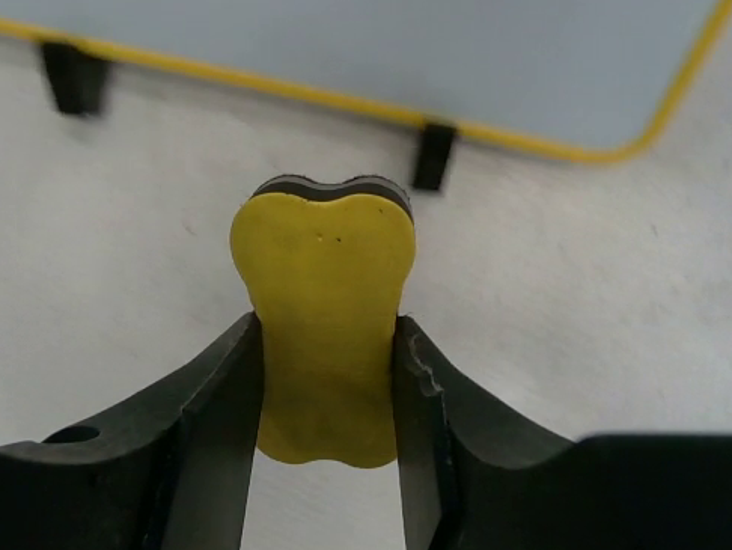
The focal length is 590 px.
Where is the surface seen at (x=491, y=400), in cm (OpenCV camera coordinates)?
(2.0, 2.0, 9.5)

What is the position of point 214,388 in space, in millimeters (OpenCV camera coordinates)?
(-25, 18, 96)

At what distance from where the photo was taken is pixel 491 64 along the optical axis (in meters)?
0.198

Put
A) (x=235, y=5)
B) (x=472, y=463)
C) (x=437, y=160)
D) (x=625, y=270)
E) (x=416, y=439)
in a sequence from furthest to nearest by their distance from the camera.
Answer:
(x=625, y=270) → (x=437, y=160) → (x=235, y=5) → (x=416, y=439) → (x=472, y=463)

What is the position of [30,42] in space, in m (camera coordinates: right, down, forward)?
(-0.149, -0.103, 0.255)

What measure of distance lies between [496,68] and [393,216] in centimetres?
10.7

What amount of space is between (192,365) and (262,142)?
16.3cm

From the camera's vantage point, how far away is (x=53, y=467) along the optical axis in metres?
0.044

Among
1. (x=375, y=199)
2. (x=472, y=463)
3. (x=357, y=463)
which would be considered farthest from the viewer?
(x=357, y=463)

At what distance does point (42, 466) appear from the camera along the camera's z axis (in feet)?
0.142

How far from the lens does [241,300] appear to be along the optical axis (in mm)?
262

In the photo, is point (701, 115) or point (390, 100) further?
point (701, 115)

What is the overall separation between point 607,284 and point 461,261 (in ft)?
0.204

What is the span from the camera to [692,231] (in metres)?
0.246

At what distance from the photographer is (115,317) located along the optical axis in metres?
0.268

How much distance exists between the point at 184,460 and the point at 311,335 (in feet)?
0.182

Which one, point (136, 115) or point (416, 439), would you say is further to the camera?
point (136, 115)

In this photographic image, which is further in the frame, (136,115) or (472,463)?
(136,115)

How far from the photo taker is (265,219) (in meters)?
0.119

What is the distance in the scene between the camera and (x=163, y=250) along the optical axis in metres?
0.262

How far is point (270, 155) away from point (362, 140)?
40mm

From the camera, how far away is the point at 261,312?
129mm

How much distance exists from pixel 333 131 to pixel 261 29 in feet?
0.188
